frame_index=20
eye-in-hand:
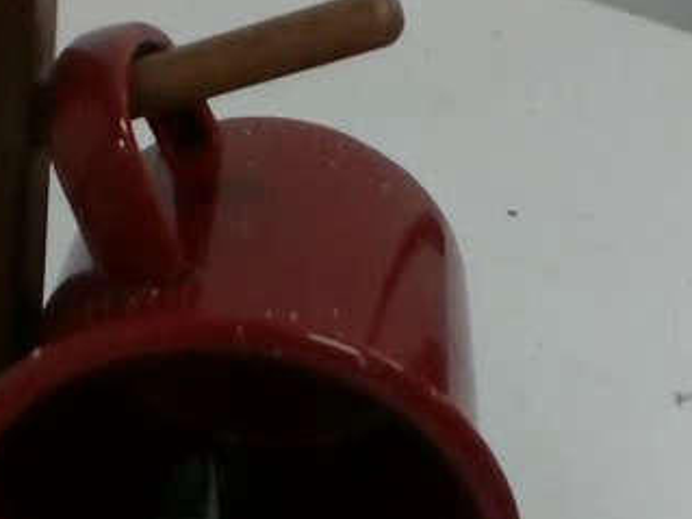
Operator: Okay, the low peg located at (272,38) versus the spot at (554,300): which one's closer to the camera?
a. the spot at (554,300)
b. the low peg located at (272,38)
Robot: b
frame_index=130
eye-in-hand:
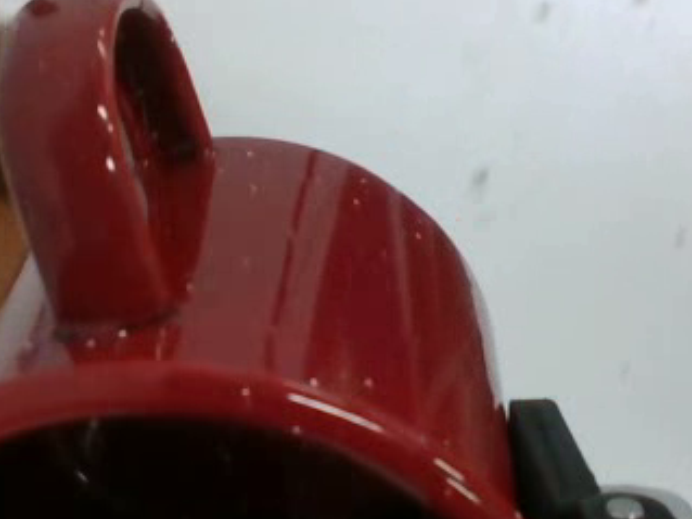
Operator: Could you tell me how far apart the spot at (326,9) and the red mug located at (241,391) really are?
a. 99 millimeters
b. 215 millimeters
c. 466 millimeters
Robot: c
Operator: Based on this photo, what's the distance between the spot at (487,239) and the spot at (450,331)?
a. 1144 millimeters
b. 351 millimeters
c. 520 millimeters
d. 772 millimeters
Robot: b
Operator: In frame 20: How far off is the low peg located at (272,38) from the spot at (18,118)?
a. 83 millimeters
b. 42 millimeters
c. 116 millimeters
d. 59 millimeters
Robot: b
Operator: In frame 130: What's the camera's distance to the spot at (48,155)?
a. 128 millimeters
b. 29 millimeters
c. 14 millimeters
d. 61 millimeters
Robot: a
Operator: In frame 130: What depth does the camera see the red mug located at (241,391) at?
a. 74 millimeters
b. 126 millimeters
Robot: b
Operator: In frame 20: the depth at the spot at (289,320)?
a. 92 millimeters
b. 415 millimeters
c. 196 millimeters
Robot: c
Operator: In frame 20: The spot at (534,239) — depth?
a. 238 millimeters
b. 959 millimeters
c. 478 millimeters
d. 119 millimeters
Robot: c
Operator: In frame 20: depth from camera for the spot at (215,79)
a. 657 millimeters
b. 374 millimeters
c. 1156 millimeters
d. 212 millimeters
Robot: d
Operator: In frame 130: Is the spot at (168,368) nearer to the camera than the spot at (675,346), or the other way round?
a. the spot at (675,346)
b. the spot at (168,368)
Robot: b
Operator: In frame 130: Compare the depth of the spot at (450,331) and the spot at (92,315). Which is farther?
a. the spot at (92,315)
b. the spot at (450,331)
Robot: b
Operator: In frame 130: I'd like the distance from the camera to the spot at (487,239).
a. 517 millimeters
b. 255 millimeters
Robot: a
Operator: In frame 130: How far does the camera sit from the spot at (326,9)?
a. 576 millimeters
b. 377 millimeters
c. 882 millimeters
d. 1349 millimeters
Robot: a
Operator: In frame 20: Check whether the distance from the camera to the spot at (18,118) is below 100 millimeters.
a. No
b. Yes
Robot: a
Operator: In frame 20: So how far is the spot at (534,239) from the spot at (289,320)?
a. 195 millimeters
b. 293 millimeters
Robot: b
